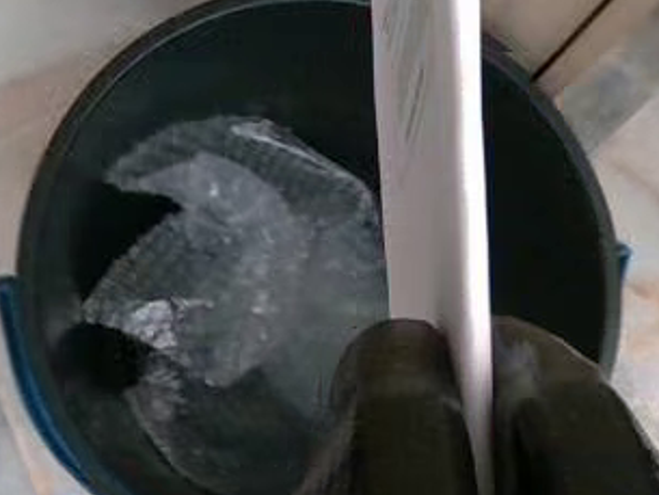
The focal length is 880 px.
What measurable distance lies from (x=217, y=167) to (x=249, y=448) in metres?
0.185

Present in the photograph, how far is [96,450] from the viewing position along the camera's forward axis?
423mm

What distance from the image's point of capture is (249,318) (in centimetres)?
58.4

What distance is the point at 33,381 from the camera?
41.0 centimetres

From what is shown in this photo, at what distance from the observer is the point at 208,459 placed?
564 mm

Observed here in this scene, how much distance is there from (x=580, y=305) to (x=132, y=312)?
26.1 centimetres

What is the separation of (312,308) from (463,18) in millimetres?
508

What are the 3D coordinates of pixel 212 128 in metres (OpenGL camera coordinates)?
(-0.071, 0.072, -0.533)

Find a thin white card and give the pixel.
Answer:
[420, 78]

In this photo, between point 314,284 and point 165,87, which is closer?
point 165,87

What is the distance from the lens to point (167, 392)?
0.566m

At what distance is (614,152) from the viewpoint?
0.754m

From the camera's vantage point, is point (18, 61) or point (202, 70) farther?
point (18, 61)

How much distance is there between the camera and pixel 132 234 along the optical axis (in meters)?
0.532

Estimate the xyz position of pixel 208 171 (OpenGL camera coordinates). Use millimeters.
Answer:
(-76, 47, -547)

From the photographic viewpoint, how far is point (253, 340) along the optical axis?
0.581 m

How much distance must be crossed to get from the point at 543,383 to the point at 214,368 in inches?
19.98

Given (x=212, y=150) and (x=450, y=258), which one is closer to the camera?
(x=450, y=258)
